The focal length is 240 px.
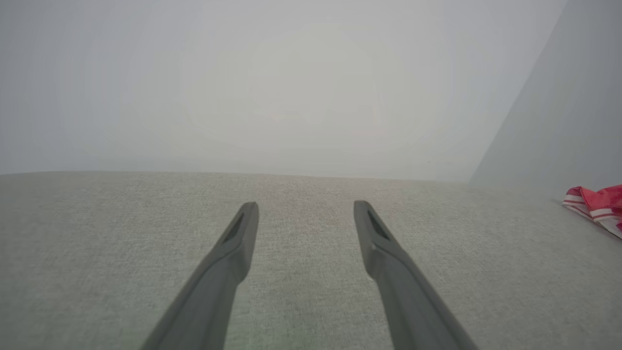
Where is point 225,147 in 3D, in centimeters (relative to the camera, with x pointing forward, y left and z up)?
(47.8, 16.9, 5.5)

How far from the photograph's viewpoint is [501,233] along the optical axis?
25.8 cm

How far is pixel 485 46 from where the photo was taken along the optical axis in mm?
465

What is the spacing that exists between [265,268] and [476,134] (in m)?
0.62

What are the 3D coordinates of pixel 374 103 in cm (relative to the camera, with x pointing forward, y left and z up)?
(49.2, -13.2, 14.8)

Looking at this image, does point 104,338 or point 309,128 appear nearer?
point 104,338

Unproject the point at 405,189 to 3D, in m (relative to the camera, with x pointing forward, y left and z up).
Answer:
(0.323, -0.127, -0.019)

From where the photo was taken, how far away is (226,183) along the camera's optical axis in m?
0.29

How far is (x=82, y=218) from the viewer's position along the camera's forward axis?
220 millimetres

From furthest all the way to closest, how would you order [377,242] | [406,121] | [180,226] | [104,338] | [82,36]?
[406,121] > [82,36] > [180,226] > [104,338] > [377,242]

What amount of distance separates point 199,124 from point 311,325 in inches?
15.86

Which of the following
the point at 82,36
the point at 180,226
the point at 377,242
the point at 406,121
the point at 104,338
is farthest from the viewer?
the point at 406,121

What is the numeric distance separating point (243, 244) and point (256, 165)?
17.39 inches

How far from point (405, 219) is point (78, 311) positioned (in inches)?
11.01

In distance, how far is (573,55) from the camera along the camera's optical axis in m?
0.51

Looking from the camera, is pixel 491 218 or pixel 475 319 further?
pixel 491 218

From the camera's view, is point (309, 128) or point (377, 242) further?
point (309, 128)

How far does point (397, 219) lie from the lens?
0.855ft

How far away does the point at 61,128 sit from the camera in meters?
0.40

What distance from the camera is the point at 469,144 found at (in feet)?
1.96

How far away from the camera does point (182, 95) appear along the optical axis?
0.41 meters

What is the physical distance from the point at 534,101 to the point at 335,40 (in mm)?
525

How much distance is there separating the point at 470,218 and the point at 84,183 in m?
0.45
